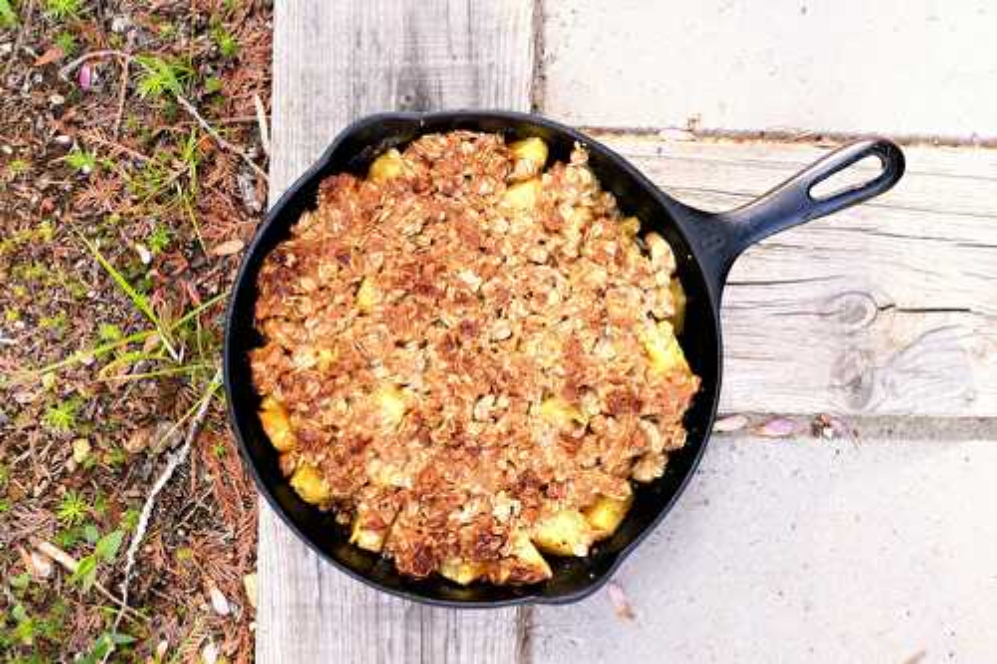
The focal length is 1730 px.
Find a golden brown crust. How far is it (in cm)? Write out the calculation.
Position in the image: (467, 351)
Edges: (312, 212), (627, 495)
Span in the image = sqrt((627 - 312)^2 + (495 - 212)^2) = 423 px
Real span ≈ 23.3 cm
Distance = focal length * real span / span in the image = 1730 * 23.3 / 423 = 95.3 cm
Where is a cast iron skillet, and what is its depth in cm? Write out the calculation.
Position in the image: (698, 333)
Edges: (250, 465), (902, 154)
Span in the image = sqrt((902 - 250)^2 + (465 - 154)^2) = 722 px
Real span ≈ 40.3 cm
Distance = focal length * real span / span in the image = 1730 * 40.3 / 722 = 96.6 cm
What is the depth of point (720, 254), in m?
0.949
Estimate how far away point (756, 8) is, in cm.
113.5
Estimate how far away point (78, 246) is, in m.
1.185
